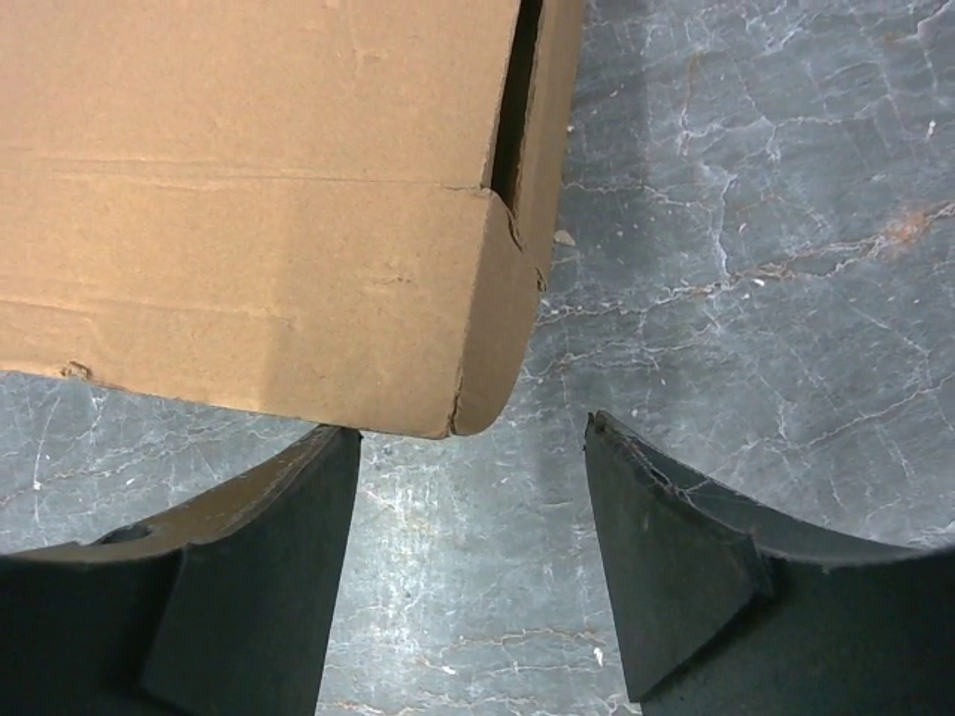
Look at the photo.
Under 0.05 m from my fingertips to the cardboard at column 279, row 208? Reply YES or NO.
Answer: NO
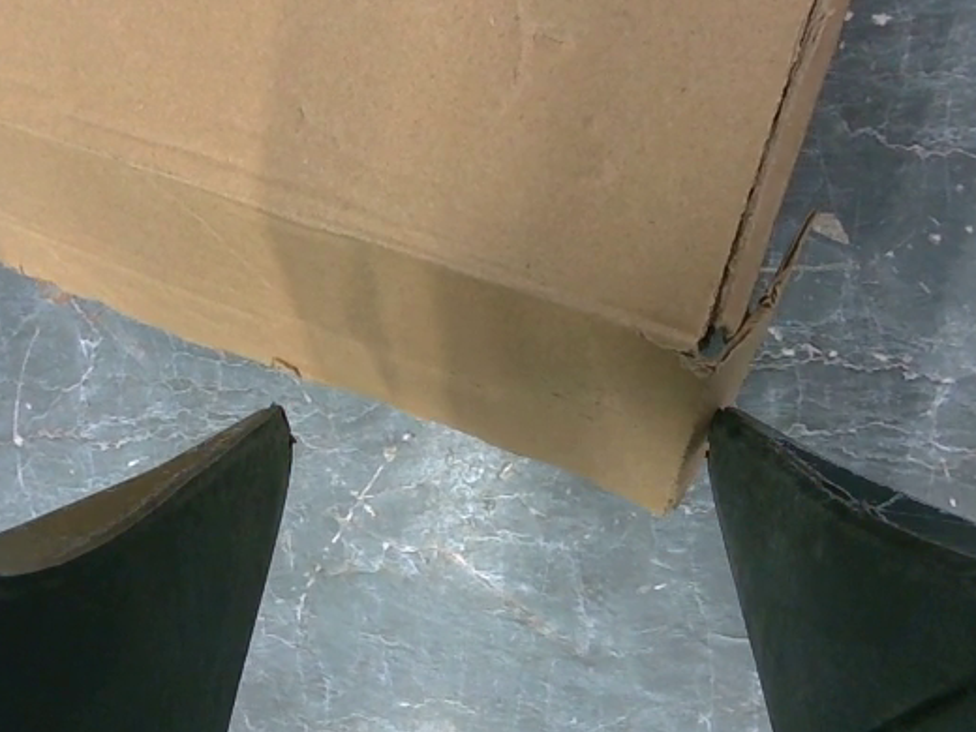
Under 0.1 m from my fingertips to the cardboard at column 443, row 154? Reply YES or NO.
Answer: YES
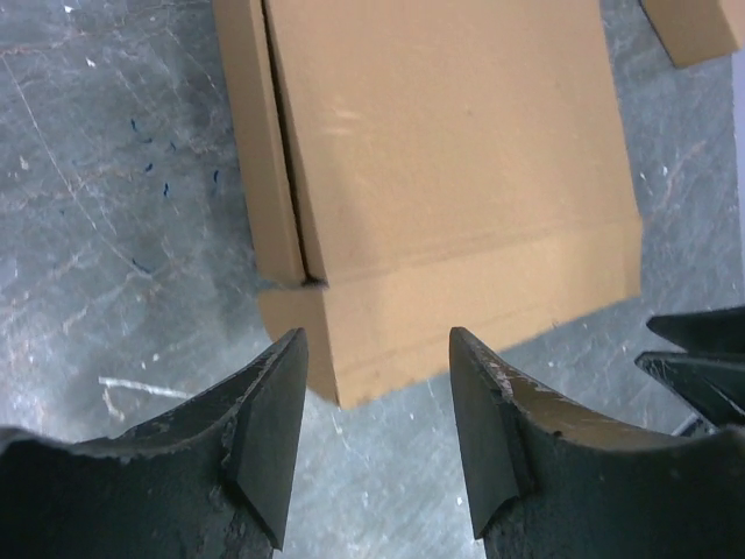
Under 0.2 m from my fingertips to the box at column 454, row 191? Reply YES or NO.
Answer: YES
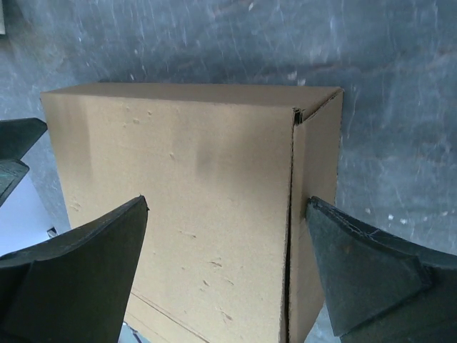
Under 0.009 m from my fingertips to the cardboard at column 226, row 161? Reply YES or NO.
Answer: NO
